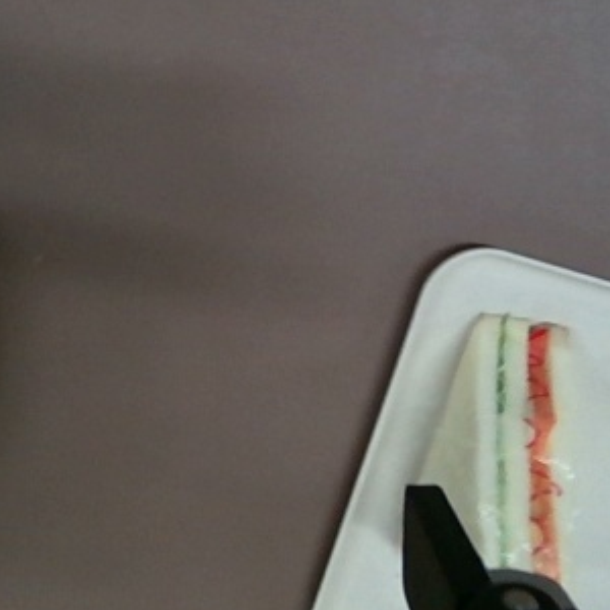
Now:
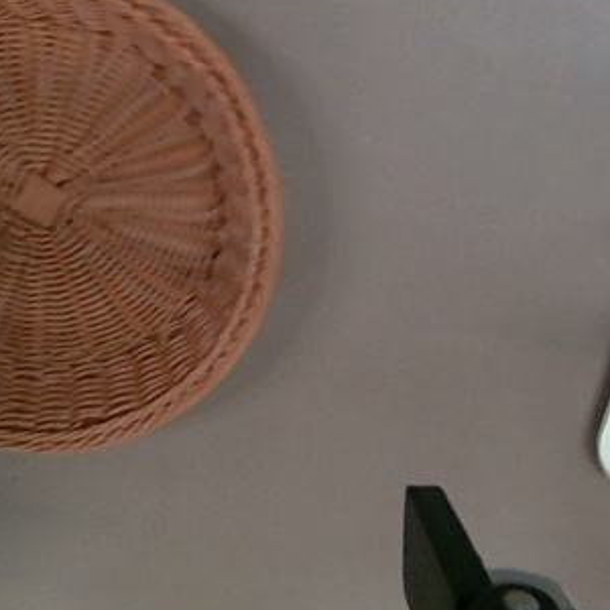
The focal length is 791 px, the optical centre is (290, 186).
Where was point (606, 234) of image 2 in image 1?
[321, 386]
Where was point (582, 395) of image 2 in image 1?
[294, 565]
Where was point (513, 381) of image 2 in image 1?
[213, 544]
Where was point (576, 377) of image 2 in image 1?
[287, 544]
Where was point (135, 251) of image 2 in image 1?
out of view
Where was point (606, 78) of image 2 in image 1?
[320, 208]
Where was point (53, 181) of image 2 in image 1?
out of view
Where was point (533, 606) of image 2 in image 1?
on the gripper
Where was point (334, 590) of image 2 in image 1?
out of view
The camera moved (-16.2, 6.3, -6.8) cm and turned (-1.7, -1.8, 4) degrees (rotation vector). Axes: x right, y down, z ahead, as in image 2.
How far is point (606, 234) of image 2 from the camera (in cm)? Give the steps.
Match in image 1: (321, 386)
Lens distortion: small
Corrected for the turn = (321, 386) rotated by (1.7, 1.8, -4) degrees = (359, 358)
Shift in x = 359 − 606 = -247 px
Pixels from centre = 359 − 290 = 69 px
Depth = (focal length × move right − pixels from centre × move ahead) ÷ shift = (791 × (-16.2) − 69 × (-6.8)) ÷ (-247) = (-12814.2 − (-469.2)) ÷ (-247) = -12345 ÷ (-247) = 50.0 cm
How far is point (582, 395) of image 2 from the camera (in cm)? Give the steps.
Match in image 1: (294, 565)
Lens distortion: small
Corrected for the turn = (294, 565) rotated by (1.7, 1.8, -4) degrees = (344, 535)
Shift in x = 344 − 582 = -238 px
Pixels from centre = 344 − 290 = 54 px
Depth = (focal length × move right − pixels from centre × move ahead) ÷ shift = (791 × (-16.2) − 54 × (-6.8)) ÷ (-238) = (-12814.2 − (-367.2)) ÷ (-238) = -12447 ÷ (-238) = 52.3 cm
